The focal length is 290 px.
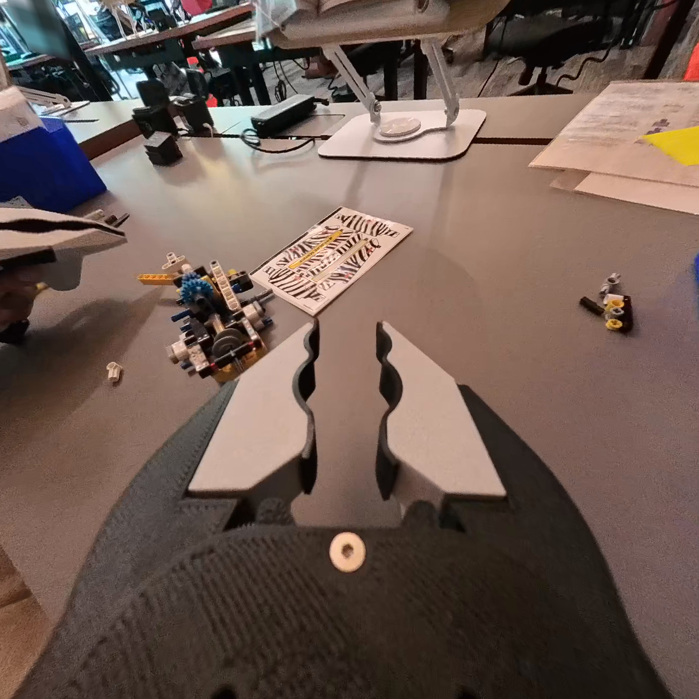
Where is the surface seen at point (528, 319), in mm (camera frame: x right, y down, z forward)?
(130, -22, 213)

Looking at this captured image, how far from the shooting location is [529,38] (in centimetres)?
151.8

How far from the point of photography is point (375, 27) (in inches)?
11.79

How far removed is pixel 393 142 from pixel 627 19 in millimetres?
2159

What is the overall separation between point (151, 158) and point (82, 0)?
5318mm

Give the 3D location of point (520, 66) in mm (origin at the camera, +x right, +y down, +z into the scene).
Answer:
(1582, -2617, 2715)

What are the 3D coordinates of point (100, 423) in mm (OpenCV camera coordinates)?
(-188, 56, 221)

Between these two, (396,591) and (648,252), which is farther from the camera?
(648,252)

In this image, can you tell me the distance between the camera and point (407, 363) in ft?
0.335

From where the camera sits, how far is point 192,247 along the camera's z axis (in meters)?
0.358

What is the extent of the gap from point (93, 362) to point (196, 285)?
146 millimetres

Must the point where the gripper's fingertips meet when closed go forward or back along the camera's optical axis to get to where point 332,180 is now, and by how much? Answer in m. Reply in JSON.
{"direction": "forward", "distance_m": 0.249}

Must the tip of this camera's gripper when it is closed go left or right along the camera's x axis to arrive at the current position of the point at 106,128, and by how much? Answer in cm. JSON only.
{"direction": "left", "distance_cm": 58.1}

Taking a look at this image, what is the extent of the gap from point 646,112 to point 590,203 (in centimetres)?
22.8

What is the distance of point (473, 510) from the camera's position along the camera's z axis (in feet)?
0.196

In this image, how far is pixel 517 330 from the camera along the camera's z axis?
210 mm

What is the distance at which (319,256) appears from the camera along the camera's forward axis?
30.3 centimetres

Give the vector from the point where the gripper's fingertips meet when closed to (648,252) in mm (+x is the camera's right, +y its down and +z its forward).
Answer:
(237, -63, 80)

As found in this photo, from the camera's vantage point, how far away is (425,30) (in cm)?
28.5

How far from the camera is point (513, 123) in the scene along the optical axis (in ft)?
1.345

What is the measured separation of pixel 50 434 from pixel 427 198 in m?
0.409

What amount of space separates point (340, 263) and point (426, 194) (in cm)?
14.5

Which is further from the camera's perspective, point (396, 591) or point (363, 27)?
point (363, 27)

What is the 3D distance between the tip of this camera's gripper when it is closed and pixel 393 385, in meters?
0.061

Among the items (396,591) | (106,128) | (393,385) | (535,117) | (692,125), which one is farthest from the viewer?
(106,128)

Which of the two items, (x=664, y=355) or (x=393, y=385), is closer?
(x=393, y=385)

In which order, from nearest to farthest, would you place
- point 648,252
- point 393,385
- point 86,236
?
point 393,385
point 648,252
point 86,236
